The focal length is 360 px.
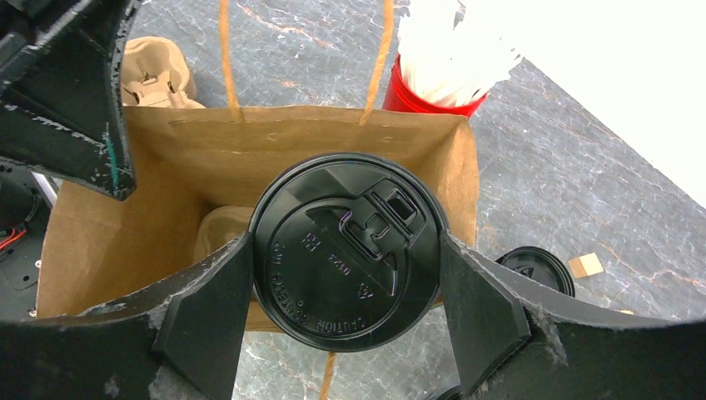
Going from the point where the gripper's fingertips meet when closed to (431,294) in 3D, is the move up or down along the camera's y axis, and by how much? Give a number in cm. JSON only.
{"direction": "down", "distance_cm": 2.1}

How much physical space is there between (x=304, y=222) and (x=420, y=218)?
0.047m

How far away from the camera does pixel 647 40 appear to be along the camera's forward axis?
0.505 meters

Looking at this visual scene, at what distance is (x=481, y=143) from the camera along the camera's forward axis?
549 millimetres

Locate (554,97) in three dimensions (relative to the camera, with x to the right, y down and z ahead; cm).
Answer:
(34.1, -17.5, 60.1)

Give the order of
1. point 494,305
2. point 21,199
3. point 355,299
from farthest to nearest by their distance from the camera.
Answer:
point 21,199, point 355,299, point 494,305

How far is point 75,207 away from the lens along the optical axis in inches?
7.54

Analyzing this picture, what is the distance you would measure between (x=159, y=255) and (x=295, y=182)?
0.170 metres

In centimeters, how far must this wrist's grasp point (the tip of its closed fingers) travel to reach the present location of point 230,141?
12.5

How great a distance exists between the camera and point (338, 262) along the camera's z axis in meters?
0.149

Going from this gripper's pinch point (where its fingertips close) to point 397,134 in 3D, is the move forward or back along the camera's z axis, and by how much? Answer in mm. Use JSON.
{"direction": "forward", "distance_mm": 71}

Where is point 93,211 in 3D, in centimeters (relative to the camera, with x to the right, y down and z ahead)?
(-14.5, 0.6, 20.1)

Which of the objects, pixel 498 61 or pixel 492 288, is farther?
pixel 498 61

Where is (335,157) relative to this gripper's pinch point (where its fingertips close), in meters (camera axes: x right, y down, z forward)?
(-0.005, -0.035, 0.000)

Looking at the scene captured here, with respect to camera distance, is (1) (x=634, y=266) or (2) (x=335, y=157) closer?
(2) (x=335, y=157)

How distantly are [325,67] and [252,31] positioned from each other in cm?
13.7

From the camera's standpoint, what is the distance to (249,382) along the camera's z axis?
15.64 inches

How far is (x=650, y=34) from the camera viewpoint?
500 millimetres

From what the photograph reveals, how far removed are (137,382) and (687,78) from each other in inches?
27.36

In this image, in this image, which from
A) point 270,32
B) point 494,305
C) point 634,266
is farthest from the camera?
point 270,32

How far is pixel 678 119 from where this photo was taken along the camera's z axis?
0.530 metres

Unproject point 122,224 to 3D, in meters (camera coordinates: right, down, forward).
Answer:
(-0.140, 0.014, 0.219)

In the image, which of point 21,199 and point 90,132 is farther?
point 21,199

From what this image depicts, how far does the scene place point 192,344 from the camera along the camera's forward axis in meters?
0.085

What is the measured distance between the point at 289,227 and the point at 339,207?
0.022 m

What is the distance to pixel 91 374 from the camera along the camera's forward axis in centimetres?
5.6

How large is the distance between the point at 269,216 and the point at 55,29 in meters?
0.104
